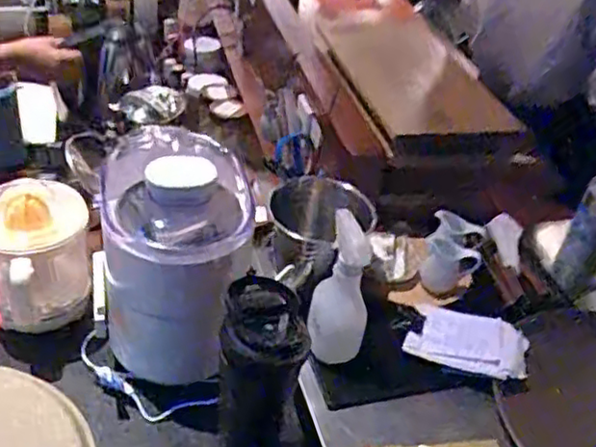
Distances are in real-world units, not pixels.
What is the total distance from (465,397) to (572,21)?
0.681 m

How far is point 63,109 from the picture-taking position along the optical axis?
1654 millimetres

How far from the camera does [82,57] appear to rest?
1.394 m

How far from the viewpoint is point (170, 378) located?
841mm

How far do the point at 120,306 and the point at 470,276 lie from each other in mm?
513

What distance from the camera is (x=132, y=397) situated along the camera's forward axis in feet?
2.661

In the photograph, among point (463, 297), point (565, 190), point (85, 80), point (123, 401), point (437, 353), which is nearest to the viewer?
point (123, 401)

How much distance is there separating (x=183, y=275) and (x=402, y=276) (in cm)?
39.1

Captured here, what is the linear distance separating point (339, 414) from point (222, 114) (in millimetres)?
775

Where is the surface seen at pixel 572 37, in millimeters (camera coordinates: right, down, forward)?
(472, -320, 1157)

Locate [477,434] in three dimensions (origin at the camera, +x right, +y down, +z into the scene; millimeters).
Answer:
(225, 266, 843)

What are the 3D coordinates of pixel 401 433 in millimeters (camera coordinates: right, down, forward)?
(132, 266, 848)

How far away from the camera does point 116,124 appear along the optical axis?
121.2 cm

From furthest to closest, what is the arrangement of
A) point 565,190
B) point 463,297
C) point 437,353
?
point 565,190 → point 463,297 → point 437,353

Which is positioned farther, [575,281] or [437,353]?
[575,281]

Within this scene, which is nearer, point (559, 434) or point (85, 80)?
point (559, 434)

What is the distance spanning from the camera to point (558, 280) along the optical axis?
3.640 feet

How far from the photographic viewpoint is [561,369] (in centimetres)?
87.4

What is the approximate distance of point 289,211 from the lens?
1.051 metres

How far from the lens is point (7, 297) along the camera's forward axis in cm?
84.1

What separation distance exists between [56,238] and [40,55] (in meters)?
0.637

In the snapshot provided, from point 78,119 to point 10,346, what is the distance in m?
0.924

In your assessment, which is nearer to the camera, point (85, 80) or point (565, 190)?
point (565, 190)
